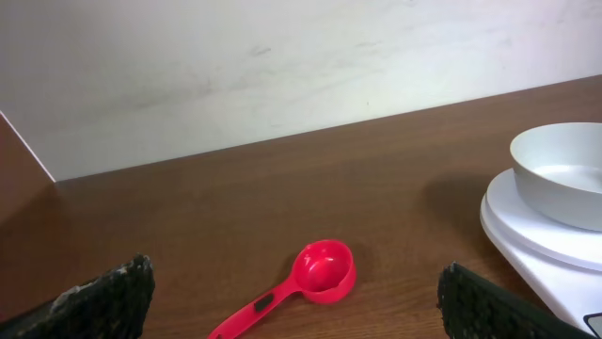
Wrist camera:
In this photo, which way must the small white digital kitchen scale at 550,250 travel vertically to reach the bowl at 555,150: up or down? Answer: Up.
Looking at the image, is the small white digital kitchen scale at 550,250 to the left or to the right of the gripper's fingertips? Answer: Right.
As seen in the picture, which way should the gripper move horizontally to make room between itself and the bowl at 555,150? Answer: Left.
